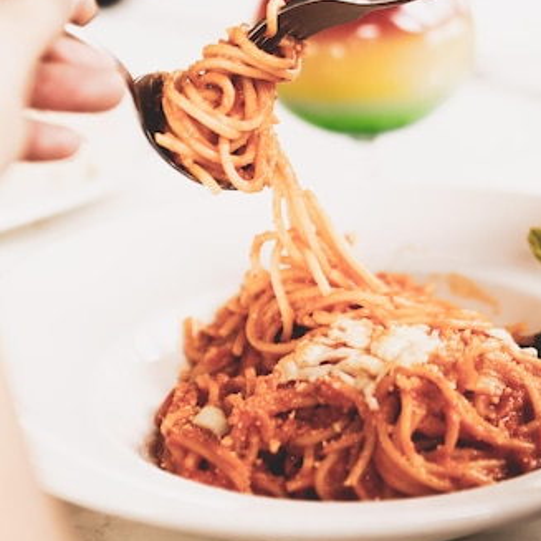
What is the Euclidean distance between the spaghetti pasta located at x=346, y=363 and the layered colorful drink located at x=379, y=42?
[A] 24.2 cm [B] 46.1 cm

A

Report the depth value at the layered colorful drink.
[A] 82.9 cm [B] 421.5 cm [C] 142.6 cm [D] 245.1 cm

A

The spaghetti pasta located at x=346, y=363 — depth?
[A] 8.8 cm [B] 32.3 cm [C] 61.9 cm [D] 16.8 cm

C

